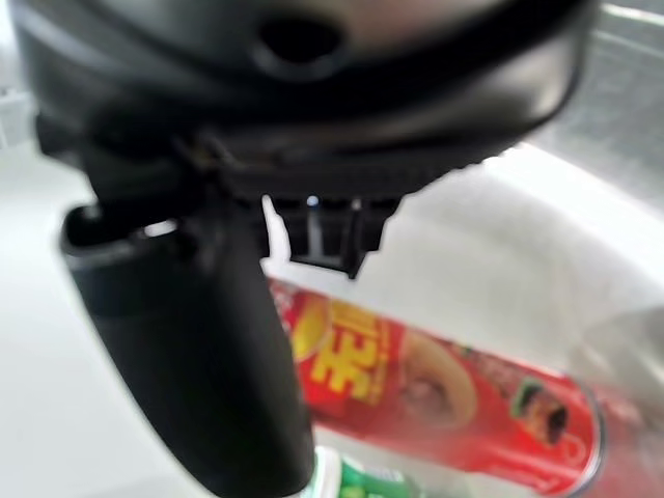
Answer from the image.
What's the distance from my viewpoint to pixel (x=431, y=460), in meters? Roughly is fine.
Around 0.14m.
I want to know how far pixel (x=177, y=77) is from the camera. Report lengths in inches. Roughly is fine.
Around 2in.
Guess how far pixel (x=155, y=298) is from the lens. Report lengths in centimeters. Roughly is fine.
Around 6cm.
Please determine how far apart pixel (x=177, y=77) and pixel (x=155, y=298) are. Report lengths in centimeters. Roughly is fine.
Around 4cm.
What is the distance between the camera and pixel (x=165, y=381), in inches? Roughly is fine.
Around 3in.
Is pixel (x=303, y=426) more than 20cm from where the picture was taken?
No.
